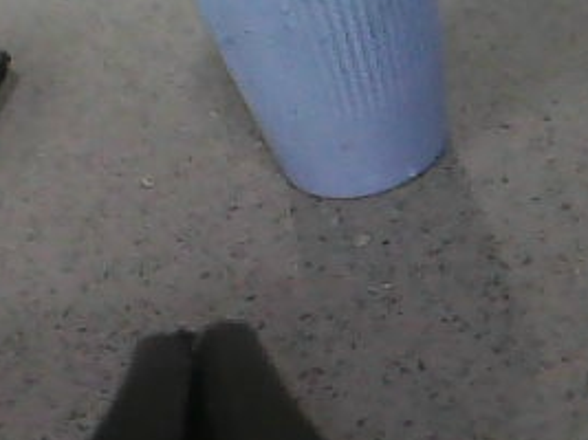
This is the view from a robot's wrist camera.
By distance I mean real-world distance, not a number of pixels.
The vector from pixel x=313, y=194 to pixel x=525, y=227 has a length of 70 mm.
The distance between the lens and pixel x=313, y=194 is 357 mm.
Of the pair pixel x=578, y=333 and pixel x=210, y=159, the one farther out is pixel x=210, y=159.
